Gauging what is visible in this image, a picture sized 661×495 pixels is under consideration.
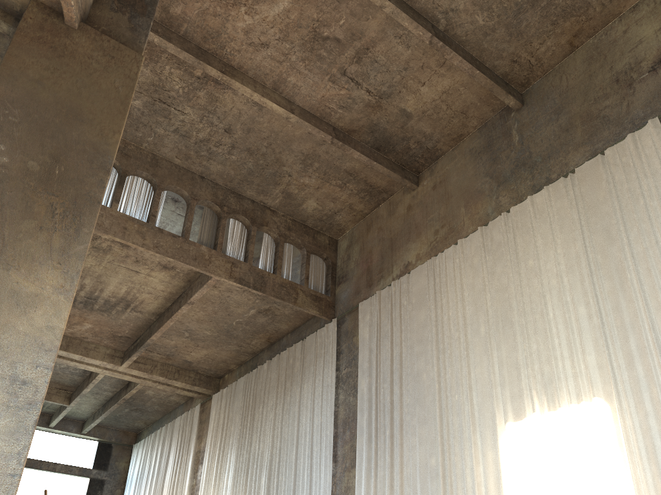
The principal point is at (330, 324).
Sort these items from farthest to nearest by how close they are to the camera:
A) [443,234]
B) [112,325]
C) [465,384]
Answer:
[112,325] > [443,234] > [465,384]

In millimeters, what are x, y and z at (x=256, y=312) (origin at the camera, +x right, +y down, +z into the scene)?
(-2164, -347, 16606)

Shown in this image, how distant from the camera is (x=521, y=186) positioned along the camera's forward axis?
1132 cm

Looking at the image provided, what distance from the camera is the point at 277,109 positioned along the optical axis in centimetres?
1235

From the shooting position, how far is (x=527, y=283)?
10237 mm

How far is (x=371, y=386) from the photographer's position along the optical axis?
43.2ft

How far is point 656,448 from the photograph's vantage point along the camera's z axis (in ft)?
24.6

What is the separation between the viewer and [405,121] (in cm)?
1297

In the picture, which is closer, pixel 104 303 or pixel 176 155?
pixel 176 155

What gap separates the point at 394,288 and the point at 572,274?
4763 millimetres

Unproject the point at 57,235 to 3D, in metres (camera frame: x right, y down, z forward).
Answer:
(-2.24, -0.73, 4.65)

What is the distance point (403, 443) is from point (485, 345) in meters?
2.68

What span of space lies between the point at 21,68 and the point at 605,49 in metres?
10.1

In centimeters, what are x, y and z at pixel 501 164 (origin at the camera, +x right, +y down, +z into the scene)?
(363, -338, 1201)

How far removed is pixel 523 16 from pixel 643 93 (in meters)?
2.73

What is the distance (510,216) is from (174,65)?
7592 millimetres

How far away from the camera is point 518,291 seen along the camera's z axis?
404 inches

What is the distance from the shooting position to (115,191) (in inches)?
521

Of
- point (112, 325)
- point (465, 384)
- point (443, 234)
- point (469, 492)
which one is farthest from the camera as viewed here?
point (112, 325)

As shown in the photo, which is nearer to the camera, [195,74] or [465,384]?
[465,384]

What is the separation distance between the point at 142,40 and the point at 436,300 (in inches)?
307

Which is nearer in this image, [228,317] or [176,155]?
[176,155]

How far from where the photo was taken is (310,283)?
1615 centimetres
